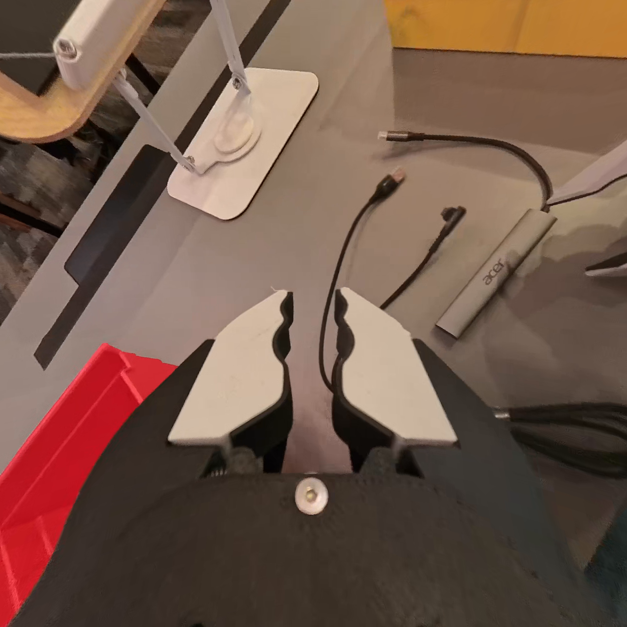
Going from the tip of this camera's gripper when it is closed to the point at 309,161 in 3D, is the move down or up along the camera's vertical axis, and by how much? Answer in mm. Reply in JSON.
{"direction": "up", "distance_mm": 172}

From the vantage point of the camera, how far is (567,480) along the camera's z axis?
17.3cm

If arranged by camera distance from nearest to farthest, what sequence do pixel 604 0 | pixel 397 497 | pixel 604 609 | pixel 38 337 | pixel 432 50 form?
pixel 397 497, pixel 604 609, pixel 604 0, pixel 432 50, pixel 38 337

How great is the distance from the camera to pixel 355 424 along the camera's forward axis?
6.8 centimetres

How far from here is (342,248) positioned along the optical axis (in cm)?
27.3

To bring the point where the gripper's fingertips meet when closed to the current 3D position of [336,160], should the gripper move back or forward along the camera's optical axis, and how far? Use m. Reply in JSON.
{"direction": "forward", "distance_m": 0.160}

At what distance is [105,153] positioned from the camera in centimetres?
154.0

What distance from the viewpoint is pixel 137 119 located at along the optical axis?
1.844 metres

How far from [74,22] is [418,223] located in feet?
0.980

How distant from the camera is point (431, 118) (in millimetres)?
273

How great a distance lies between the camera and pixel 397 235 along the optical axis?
0.256 m

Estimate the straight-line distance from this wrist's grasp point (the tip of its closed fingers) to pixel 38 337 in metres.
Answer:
0.530

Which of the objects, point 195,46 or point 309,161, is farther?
point 195,46

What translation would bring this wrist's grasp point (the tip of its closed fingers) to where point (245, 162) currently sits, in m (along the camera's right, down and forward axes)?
(-0.091, -0.190, 0.207)

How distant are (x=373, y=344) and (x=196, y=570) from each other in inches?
2.74

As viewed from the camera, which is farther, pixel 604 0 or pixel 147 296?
pixel 147 296

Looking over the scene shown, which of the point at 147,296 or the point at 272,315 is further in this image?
the point at 147,296

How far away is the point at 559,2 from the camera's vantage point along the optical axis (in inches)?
8.27

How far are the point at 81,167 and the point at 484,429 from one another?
283.4cm

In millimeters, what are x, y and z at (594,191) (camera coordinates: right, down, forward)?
(164, -71, 154)

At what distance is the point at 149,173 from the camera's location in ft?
1.403

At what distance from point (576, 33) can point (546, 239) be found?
181 mm

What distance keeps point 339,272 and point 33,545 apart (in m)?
0.383

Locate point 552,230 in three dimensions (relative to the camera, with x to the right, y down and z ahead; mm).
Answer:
(192, -67, 211)

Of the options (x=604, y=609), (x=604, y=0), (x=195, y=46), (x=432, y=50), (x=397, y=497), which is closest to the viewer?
(x=397, y=497)

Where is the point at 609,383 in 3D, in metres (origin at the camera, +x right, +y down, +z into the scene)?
(0.199, 0.047, 0.177)

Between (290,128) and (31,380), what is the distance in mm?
531
